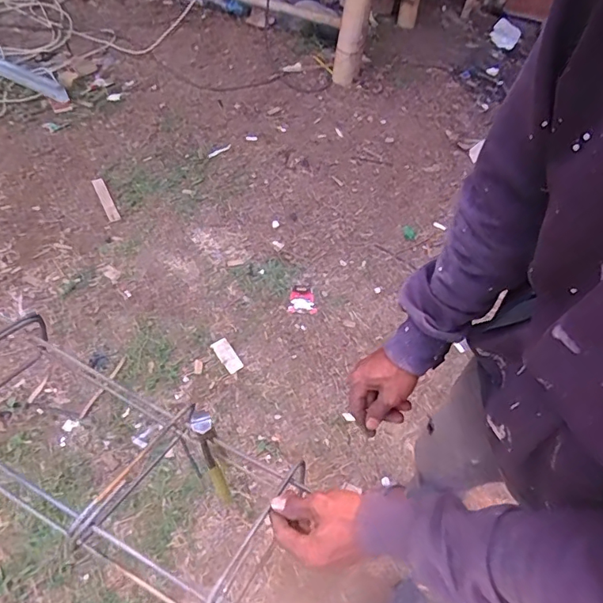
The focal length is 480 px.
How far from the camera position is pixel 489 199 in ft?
1.494

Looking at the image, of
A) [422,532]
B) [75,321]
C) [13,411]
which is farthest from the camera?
[75,321]

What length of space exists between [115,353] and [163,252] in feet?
1.387

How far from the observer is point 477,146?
220.2 cm

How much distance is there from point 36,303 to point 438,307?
56.35 inches

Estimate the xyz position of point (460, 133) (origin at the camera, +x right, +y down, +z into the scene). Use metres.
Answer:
(0.755, -0.800, 2.266)

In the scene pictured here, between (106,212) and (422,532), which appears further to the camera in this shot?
(106,212)

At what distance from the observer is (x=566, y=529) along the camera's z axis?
0.342 meters

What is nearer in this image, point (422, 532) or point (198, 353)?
point (422, 532)

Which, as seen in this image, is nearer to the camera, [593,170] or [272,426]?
[593,170]

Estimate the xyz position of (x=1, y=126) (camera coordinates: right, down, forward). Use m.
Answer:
(-1.323, -0.772, 2.099)

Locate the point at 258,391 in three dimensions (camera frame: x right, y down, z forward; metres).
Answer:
(-0.126, 0.262, 1.390)

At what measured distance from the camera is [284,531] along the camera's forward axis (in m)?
0.481

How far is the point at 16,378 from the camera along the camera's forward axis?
54.15 inches

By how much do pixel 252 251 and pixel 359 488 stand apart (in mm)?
879

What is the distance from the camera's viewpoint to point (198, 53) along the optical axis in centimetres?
246.4

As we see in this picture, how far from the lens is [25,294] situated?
1.549m

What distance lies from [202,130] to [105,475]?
1534 millimetres

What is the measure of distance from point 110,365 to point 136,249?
0.469 meters

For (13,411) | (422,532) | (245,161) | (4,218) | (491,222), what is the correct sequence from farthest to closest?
(245,161) > (4,218) > (13,411) > (491,222) > (422,532)

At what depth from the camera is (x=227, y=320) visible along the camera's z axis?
4.987 feet

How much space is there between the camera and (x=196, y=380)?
4.615ft

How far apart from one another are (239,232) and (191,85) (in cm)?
107.0
